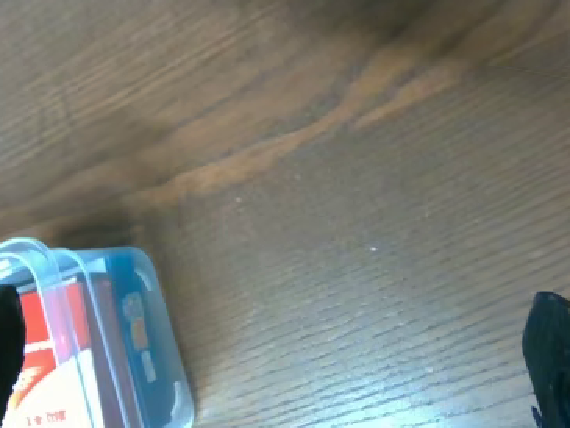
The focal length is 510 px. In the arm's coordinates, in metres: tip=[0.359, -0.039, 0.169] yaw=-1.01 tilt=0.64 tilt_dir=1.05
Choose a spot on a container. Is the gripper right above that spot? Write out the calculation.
Container: pixel (102, 372)
Where the gripper would land: (389, 254)
Error right in the image ≈ -0.133 m
Error up in the image ≈ -0.057 m
Image right, in the arm's axes = (cos(yaw), sin(yaw)) = (cos(-1.01), sin(-1.01)) = (0.532, -0.847)
Image up, in the arm's axes = (-sin(yaw), cos(yaw)) = (0.847, 0.532)
Move = error right × image right + error up × image up = -0.133 × (0.532, -0.847) + (-0.057) × (0.847, 0.532) = (-0.119, 0.082) m
Target = tip + move = (0.359, -0.039) + (-0.119, 0.082) = (0.240, 0.043) m
Distance to move = √((-0.119)² + 0.082²) = 0.145 m
Lined up (within 0.02 m)? 0.145 ≥ 0.02, so no
